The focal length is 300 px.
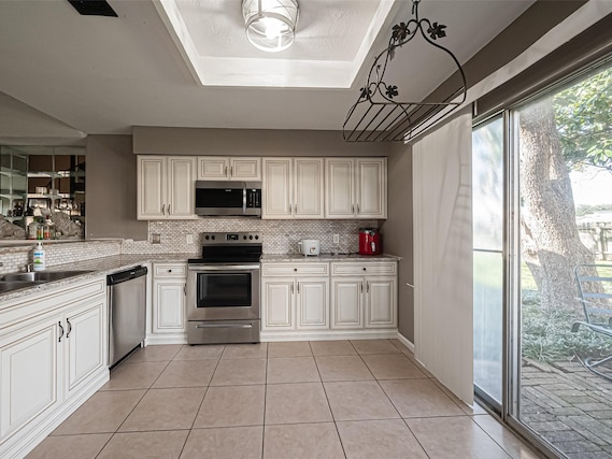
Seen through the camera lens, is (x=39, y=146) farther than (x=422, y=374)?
Yes

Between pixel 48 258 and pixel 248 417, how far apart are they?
83.5 inches

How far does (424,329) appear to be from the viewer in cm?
270

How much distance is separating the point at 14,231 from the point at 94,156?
1179 millimetres

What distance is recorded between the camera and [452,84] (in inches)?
94.1

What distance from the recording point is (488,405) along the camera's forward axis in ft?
7.10

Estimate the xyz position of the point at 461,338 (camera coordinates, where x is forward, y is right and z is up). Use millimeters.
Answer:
(2172, 1086, -760)

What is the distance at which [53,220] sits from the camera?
3396 millimetres

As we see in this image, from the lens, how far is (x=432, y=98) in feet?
8.75

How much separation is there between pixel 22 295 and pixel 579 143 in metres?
2.98

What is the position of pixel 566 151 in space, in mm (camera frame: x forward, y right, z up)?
(1638, 1348, 408)

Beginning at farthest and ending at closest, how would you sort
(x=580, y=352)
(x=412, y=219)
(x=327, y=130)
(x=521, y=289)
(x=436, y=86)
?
(x=327, y=130), (x=412, y=219), (x=436, y=86), (x=521, y=289), (x=580, y=352)

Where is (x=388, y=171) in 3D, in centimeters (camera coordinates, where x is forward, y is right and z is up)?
(373, 100, 71)

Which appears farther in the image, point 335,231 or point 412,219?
point 335,231

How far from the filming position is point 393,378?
256 cm

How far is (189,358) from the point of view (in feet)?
9.55

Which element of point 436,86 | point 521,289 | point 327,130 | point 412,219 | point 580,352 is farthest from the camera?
point 327,130

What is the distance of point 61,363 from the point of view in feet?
6.16

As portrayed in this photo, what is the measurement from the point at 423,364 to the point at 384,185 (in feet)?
6.62

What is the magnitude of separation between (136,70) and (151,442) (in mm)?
2495

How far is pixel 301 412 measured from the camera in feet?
6.76

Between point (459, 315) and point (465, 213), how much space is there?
2.37 ft

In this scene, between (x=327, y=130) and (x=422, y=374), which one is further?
(x=327, y=130)
